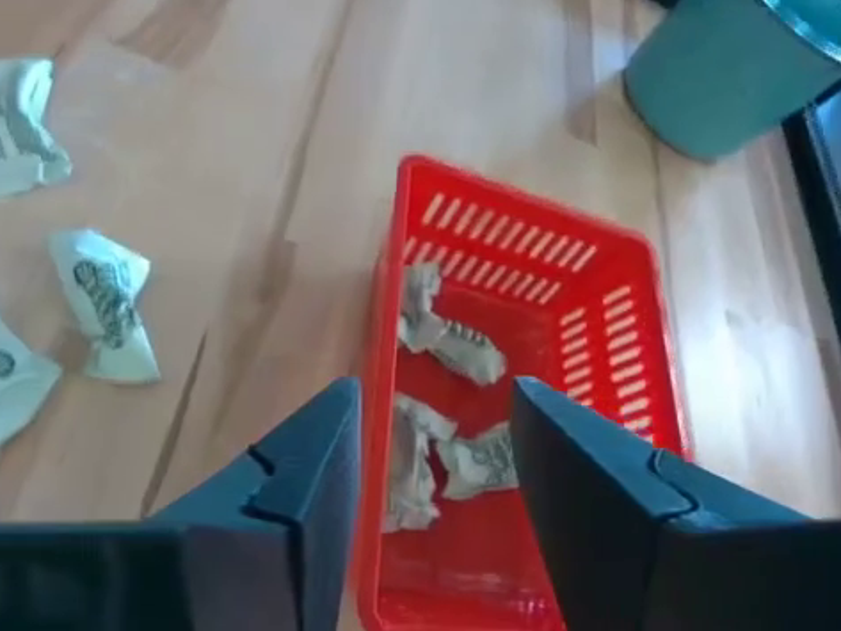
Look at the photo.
**Question:** If a conveyor moved the pale green-and-white crinkly packet at <18, 160> sideways until it reached the gripper, would it carry the pale green-and-white crinkly packet at <18, 160> left or right in the camera image? Answer in JSON.
**Answer:** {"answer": "right"}

**Question:** From the camera's view, if a tape measure were pulled out from the gripper to reach the pale green-and-white crinkly packet at <18, 160>, which way would it extend, right or left? Answer in JSON.
**Answer:** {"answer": "left"}

